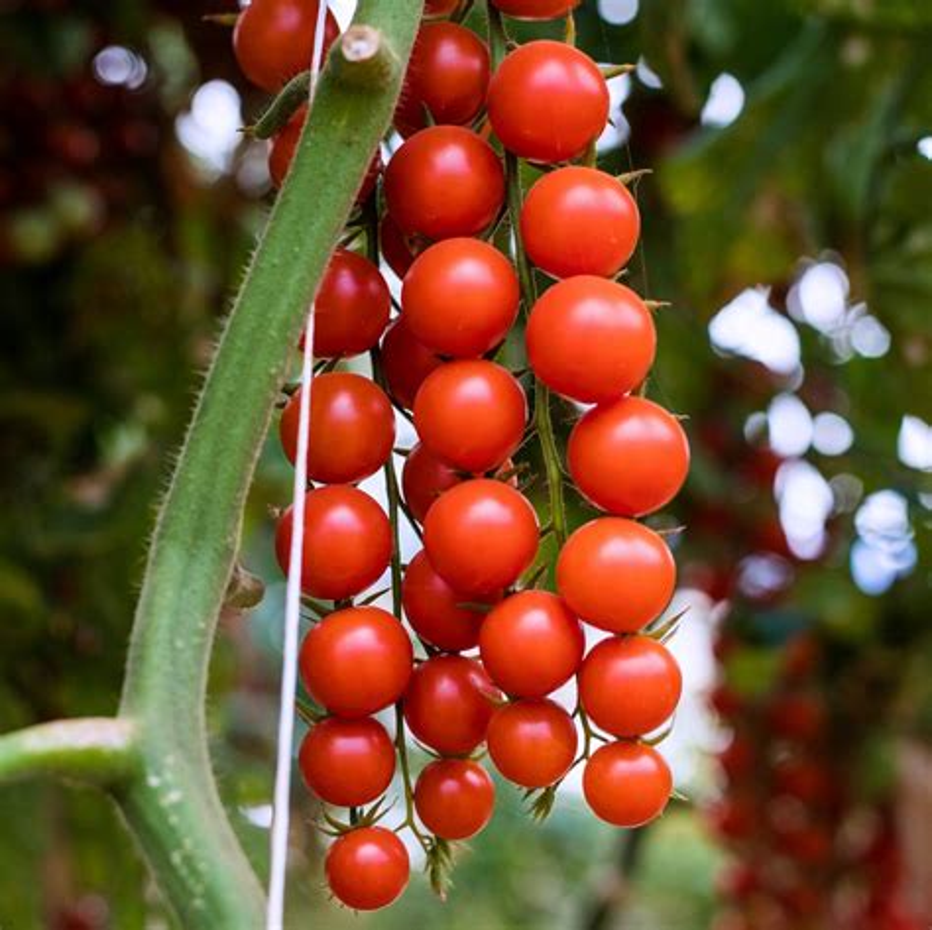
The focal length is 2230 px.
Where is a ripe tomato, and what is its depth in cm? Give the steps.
Position in the image: (590, 339)
Edge pixels: (529, 317), (651, 362)
Size in pixels = sqrt((651 - 529)**2 + (362 - 317)**2) = 130 px
Physical size ~ 2.8 cm
Distance = focal length * physical size / size in pixels = 2230 * 2.8 / 130 = 48.0 cm
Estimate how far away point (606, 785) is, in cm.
47.9
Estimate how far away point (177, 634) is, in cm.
44.2
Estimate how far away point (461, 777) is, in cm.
50.0
